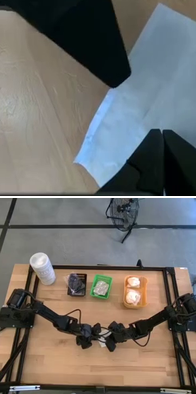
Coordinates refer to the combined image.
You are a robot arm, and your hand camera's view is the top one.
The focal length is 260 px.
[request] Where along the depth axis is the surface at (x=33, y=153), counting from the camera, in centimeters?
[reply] Its depth is about 16.6 cm.
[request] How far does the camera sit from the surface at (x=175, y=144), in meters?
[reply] 0.086 m from the camera.
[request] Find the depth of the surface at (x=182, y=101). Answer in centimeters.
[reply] The depth is 10.9 cm.
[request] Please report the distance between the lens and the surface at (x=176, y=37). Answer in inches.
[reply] It's 4.6 in away.
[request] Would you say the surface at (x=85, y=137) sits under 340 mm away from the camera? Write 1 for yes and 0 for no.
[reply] 1
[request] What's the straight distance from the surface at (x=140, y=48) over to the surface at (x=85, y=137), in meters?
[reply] Approximately 0.055 m.
